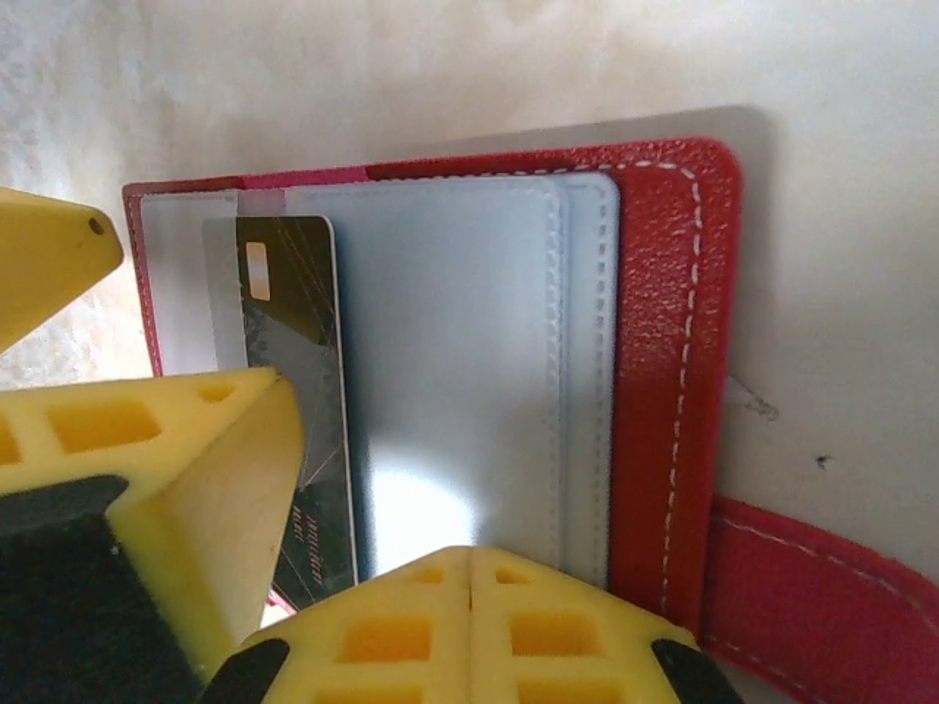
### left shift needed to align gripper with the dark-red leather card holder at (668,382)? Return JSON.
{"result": false}

